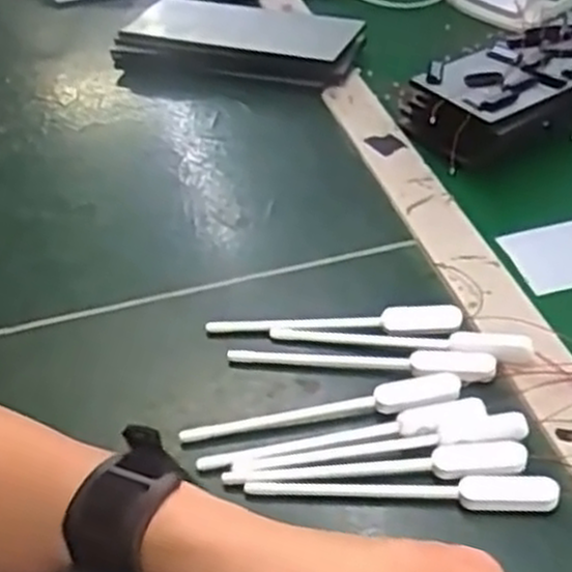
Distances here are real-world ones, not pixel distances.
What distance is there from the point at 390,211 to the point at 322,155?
0.092 m

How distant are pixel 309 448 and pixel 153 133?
346mm

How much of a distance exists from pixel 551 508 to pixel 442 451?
0.185ft

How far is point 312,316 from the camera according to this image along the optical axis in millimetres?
486

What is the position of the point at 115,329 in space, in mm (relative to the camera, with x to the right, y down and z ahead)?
(-100, 26, 498)

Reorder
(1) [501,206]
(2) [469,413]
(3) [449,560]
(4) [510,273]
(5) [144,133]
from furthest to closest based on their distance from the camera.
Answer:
1. (5) [144,133]
2. (1) [501,206]
3. (4) [510,273]
4. (2) [469,413]
5. (3) [449,560]

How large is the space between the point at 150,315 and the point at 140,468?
21.3 cm

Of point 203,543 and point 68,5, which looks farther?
point 68,5

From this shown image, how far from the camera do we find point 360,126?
0.650m

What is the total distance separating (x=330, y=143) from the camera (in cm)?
64.3

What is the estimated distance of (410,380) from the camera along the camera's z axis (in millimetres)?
431

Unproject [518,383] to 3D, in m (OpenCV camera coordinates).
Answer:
(0.123, 0.052, 0.433)

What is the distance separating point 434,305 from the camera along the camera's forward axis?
473 millimetres

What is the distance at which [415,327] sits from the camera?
1.527ft

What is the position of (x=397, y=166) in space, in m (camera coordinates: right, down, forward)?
(0.081, -0.087, 0.607)

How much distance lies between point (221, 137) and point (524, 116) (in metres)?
0.235

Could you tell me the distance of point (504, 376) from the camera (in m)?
0.439

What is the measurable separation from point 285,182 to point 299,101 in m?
0.108

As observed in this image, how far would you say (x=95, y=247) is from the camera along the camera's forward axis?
1.825ft

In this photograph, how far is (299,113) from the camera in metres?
0.678

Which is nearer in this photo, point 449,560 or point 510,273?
point 449,560

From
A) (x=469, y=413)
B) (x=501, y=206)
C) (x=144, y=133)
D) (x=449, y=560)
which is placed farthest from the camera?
(x=144, y=133)
